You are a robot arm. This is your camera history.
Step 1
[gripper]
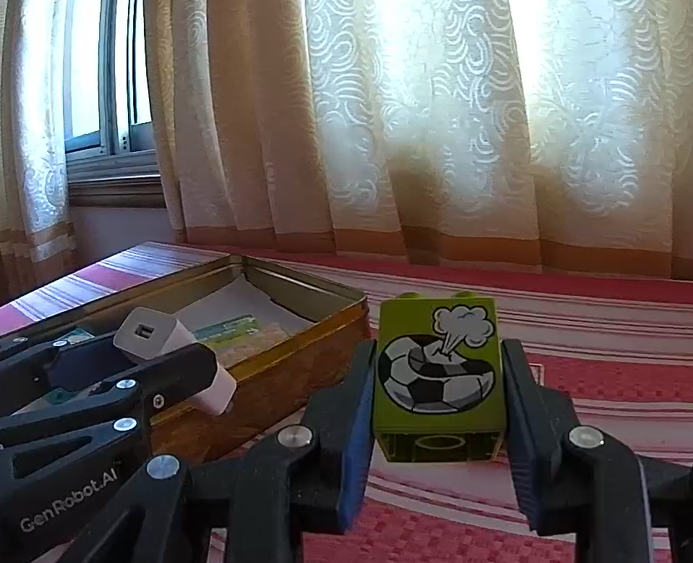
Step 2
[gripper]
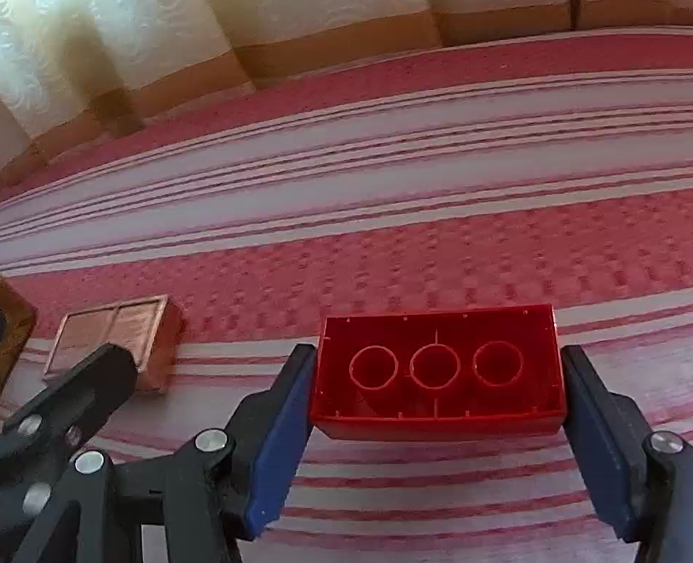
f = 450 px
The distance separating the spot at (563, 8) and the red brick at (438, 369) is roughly 29cm.
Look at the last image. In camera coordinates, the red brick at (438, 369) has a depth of 11cm.
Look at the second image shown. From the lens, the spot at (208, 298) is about 20cm away.
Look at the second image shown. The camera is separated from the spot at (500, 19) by 27cm.
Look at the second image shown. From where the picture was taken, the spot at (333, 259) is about 19cm away.
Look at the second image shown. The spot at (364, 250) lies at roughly 19cm from the camera.
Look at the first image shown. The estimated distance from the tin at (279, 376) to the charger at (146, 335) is 12cm.
